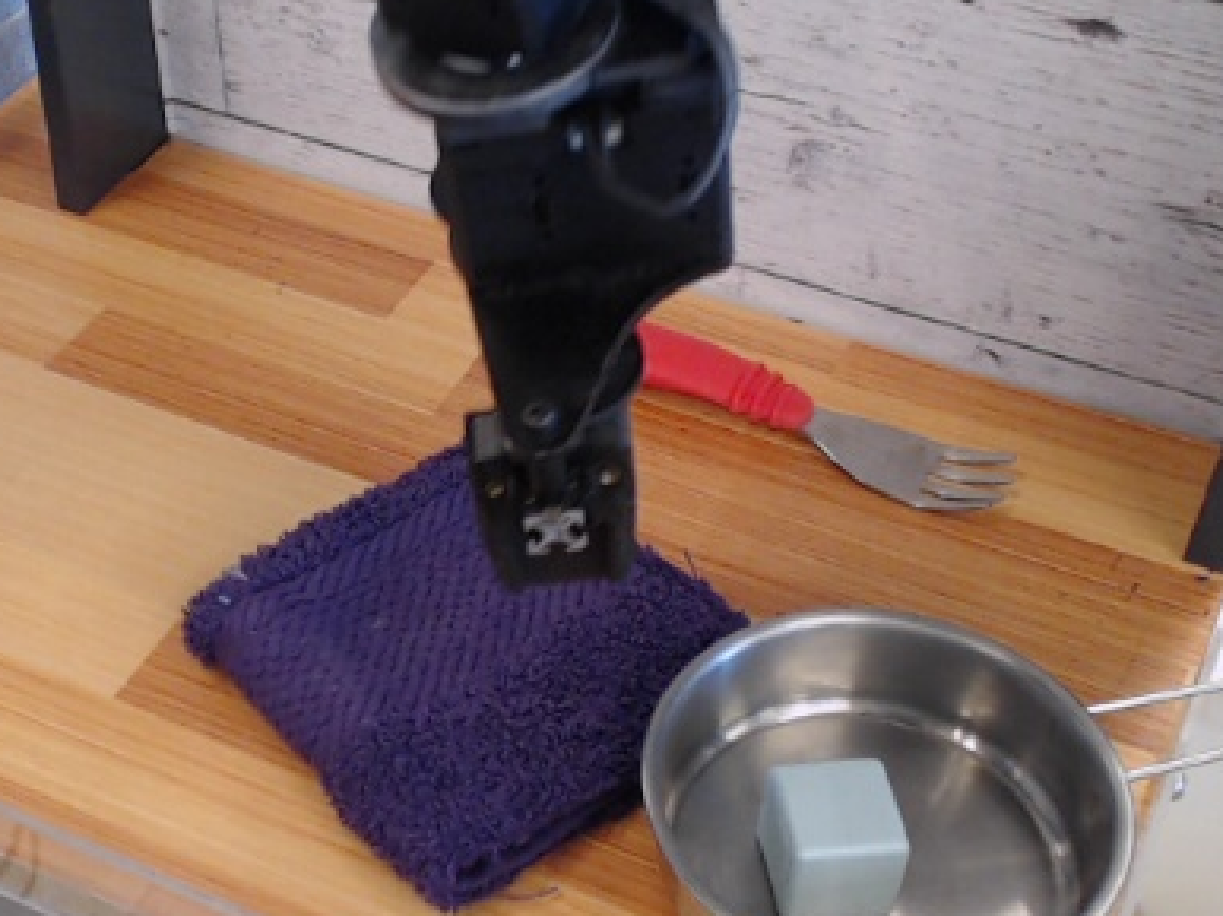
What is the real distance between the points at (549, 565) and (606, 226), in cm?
7.3
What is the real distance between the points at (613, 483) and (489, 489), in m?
0.02
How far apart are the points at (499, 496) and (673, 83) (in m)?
0.08
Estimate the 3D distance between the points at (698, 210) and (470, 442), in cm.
5.5
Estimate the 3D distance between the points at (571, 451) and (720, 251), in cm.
4.3
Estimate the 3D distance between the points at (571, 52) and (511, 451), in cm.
6.8
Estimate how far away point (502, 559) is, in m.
0.35
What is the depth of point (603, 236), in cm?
32.4
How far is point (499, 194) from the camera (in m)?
0.32
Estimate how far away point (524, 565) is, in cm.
36.4
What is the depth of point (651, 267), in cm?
32.8
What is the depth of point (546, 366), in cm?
31.8
